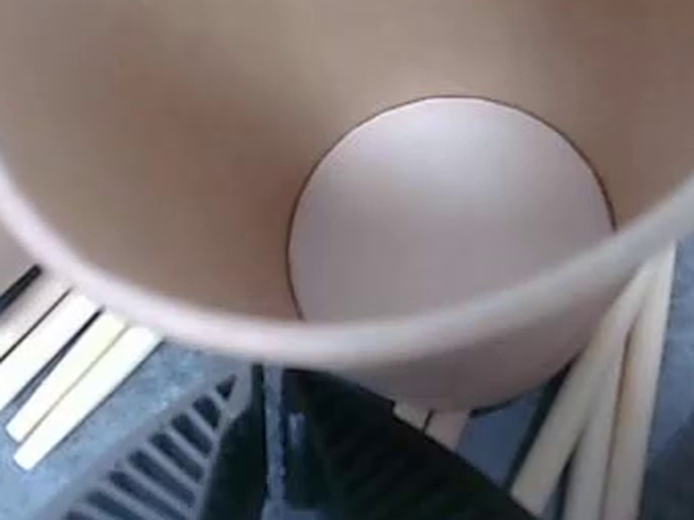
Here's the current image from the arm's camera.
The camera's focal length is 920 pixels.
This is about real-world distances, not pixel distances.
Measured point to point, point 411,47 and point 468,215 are 2.7 cm apart.
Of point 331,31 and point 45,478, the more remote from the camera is point 45,478.
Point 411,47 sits 13.4 cm from the camera.
